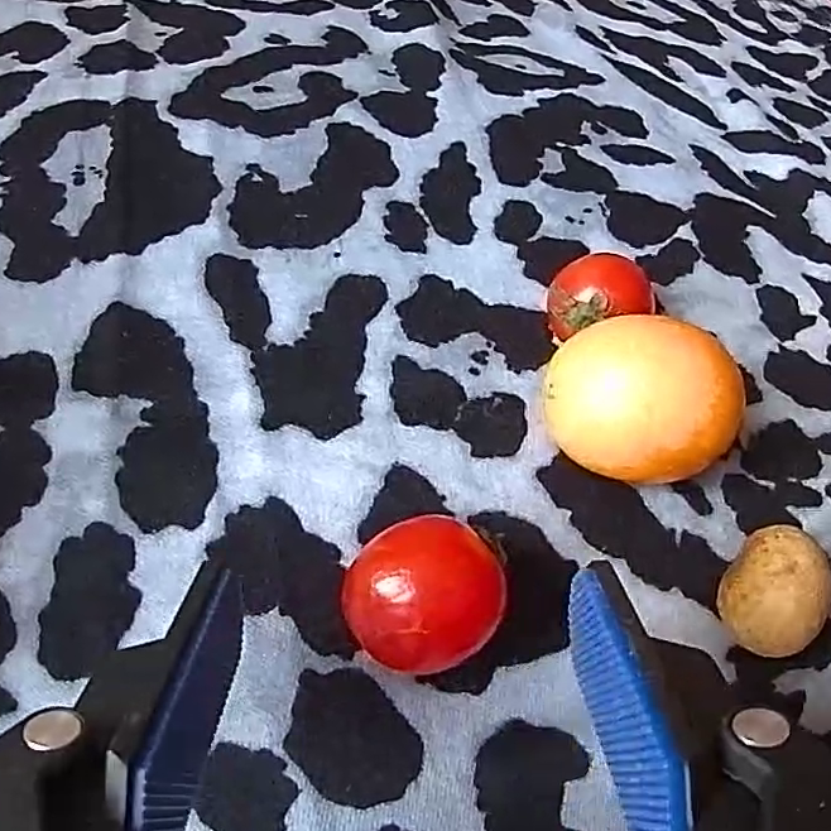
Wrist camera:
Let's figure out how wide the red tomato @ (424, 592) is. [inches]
1.1 inches
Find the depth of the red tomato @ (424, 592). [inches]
5.1 inches
